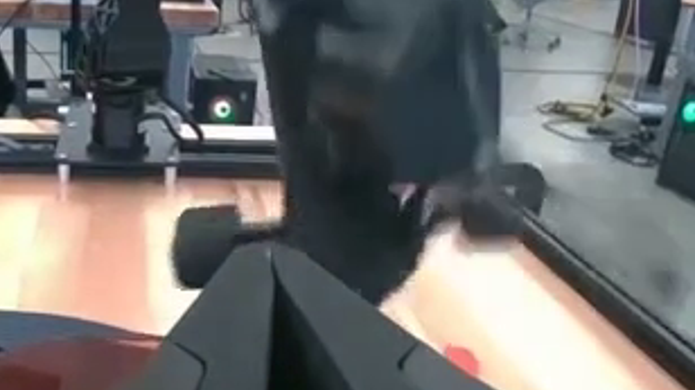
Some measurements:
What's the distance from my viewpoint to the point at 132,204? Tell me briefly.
From where the picture was taken, the point at 132,204 is about 69.2 centimetres away.

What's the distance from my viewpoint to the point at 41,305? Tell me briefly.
From where the picture was taken, the point at 41,305 is about 50.7 centimetres away.

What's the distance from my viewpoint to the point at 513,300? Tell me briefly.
From where the picture was taken, the point at 513,300 is about 61.9 centimetres away.

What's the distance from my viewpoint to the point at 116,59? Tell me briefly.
From where the picture was taken, the point at 116,59 is about 67.5 centimetres away.

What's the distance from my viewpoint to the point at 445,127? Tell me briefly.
From where the picture was taken, the point at 445,127 is about 32.4 centimetres away.

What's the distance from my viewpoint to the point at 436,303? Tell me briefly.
From where the picture was taken, the point at 436,303 is about 59.6 centimetres away.

